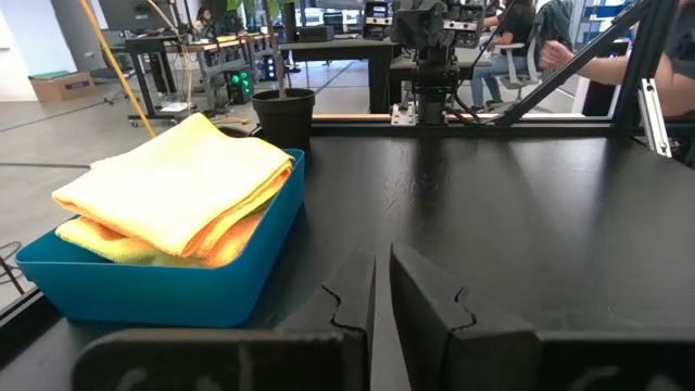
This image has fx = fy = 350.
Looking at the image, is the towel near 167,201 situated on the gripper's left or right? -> Left
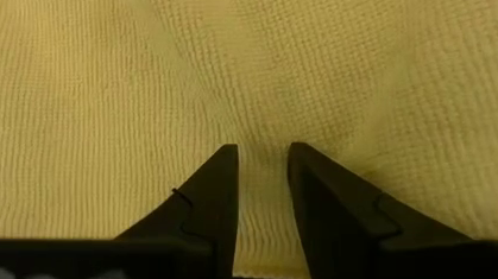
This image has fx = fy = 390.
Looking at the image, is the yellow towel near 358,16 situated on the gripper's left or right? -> Right
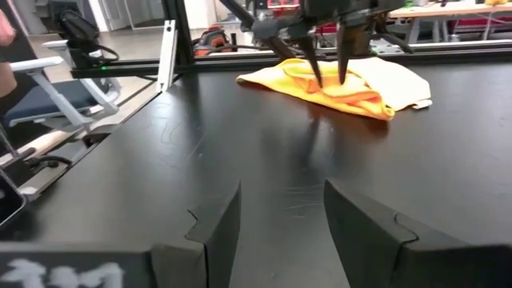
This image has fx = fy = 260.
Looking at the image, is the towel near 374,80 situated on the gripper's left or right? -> Right
